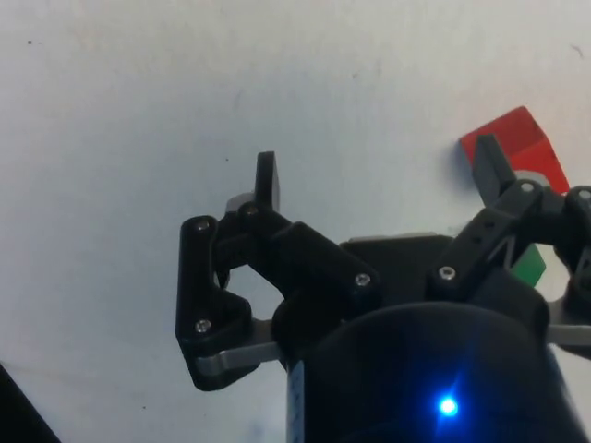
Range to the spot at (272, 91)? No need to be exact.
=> 15 inches
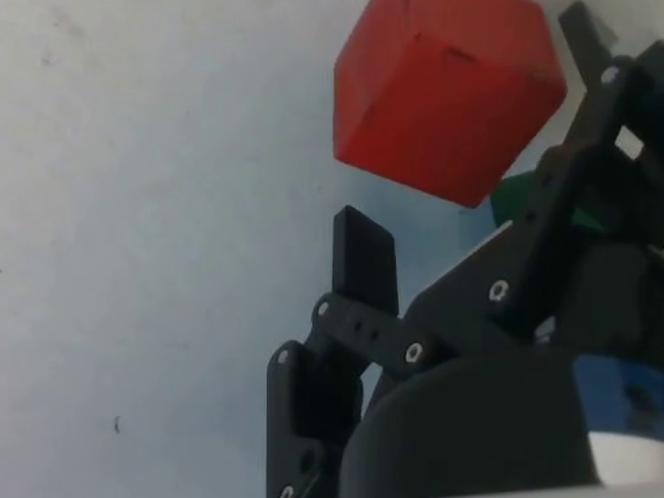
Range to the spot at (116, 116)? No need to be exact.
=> 11 inches
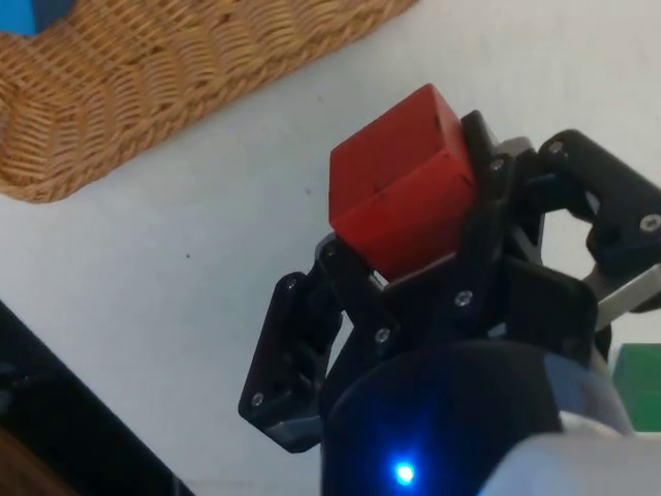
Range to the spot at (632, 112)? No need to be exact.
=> 15 inches
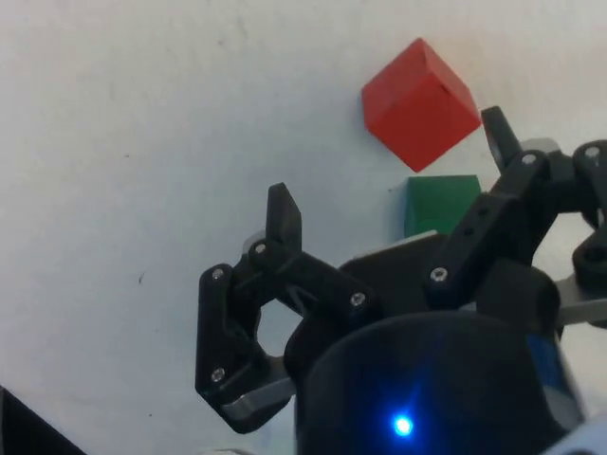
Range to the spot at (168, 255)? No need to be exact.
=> 19 inches
